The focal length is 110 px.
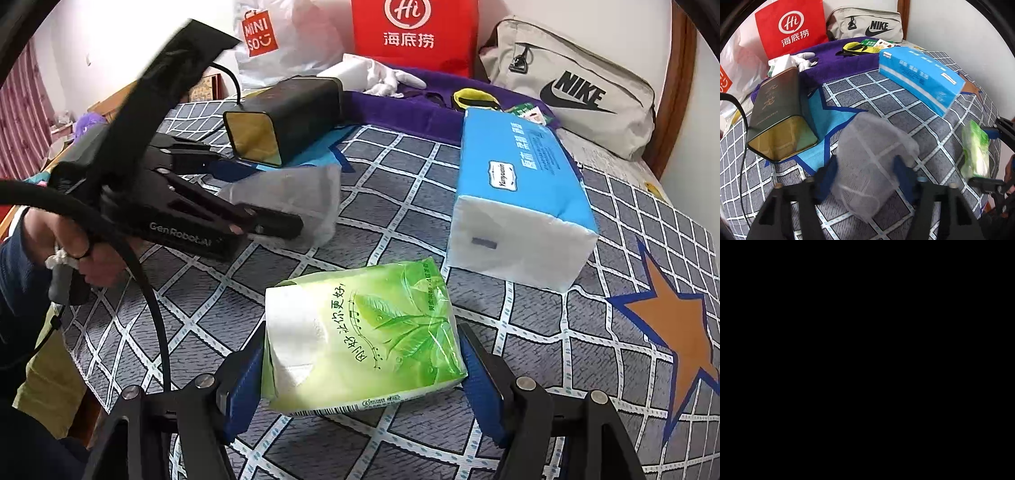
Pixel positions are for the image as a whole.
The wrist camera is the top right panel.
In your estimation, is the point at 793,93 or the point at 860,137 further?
the point at 860,137

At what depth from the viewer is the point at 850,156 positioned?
12.3 cm

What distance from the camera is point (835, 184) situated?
10.5 cm

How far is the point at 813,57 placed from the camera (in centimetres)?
28.1

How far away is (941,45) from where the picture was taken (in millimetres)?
387

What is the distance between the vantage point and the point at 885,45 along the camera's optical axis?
24.8cm

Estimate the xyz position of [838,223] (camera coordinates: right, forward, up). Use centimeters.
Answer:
(-2.8, 8.3, -9.7)

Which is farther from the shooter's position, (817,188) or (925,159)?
(925,159)

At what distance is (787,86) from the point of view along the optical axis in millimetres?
104

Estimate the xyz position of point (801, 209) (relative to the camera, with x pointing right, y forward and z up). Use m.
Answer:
(-0.037, 0.046, -0.047)

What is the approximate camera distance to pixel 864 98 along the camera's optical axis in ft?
0.562

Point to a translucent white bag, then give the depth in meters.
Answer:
(871, 144), 0.130 meters

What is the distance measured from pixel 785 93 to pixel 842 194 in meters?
0.124

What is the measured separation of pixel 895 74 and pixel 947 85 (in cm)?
9.8

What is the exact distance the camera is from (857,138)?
0.135m

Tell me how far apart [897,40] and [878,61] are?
0.328 m

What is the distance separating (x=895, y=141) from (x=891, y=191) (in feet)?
0.190

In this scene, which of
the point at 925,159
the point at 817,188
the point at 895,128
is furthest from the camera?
the point at 895,128
